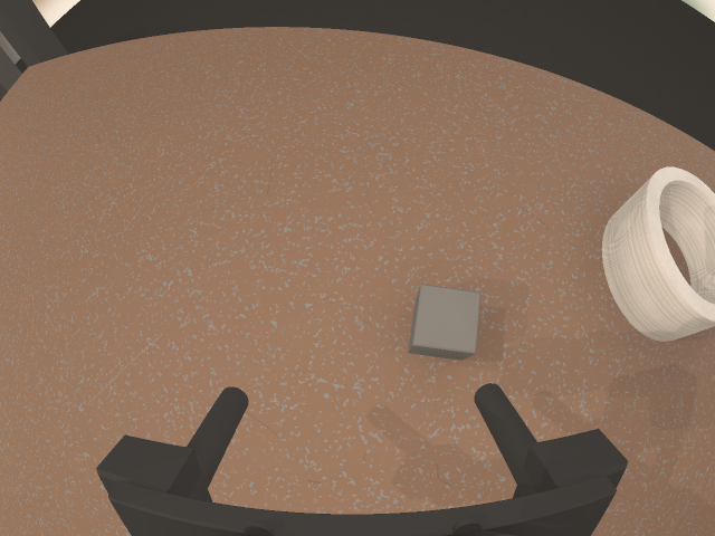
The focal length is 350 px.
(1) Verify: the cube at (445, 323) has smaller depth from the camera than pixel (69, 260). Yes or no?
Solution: Yes.
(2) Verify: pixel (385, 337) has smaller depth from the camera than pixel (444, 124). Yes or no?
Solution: Yes.
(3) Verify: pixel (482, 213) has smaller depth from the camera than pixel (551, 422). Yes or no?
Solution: No.
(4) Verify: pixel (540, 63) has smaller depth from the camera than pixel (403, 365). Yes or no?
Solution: No.
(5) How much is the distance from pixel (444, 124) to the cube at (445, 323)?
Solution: 5.6 in.
